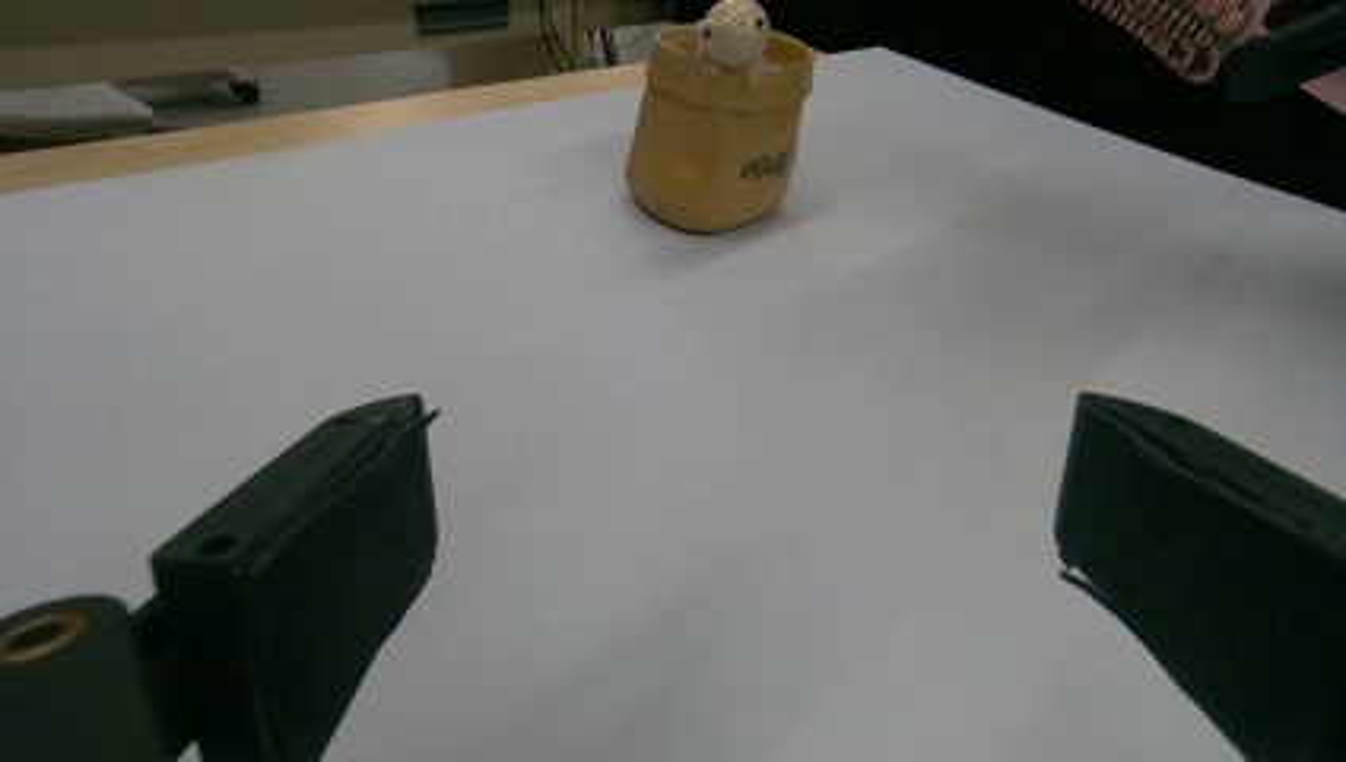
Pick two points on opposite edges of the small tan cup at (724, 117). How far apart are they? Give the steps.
Real size ≈ 7.4 cm
Endpoints: (643, 99), (798, 134)
Size in pixels = √((798 - 643)² + (134 - 99)²) = 159 px
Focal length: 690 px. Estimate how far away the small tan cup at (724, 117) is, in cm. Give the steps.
Depth = focal length × real size / size in pixels = 690 × 7.4 / 159 = 32.1 cm
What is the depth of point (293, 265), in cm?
27.7
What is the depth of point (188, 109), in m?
1.70
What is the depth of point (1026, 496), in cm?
22.6
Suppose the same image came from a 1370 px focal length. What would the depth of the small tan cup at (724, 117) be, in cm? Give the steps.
Depth = focal length × real size / size in pixels = 1370 × 7.4 / 159 = 63.8 cm
